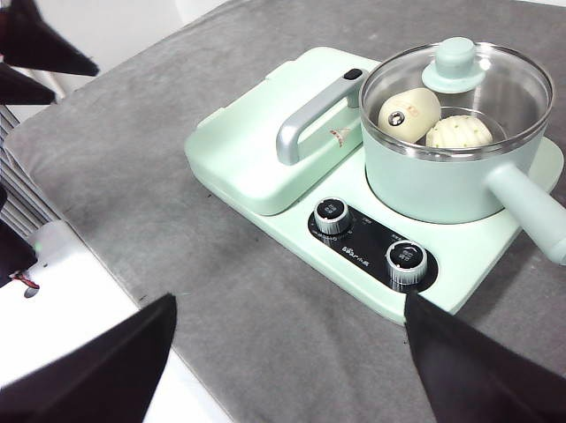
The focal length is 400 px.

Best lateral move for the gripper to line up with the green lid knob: right.
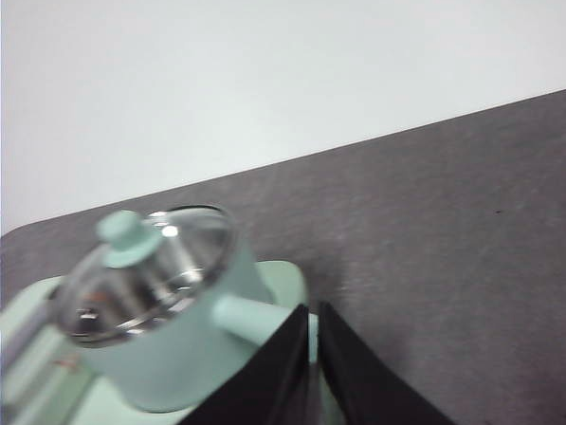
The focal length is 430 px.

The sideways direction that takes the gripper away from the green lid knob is right.
